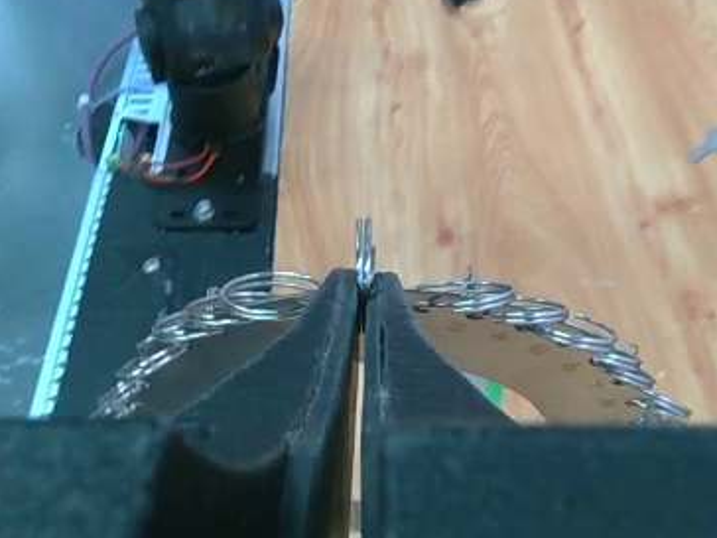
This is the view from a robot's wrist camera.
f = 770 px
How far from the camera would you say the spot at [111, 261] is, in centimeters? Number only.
50.9
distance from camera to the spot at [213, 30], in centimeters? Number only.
45.5
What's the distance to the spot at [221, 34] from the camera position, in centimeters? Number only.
45.9
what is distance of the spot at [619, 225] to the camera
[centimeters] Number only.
52.8
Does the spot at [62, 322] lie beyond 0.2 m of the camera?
Yes.
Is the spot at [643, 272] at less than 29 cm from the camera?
No.
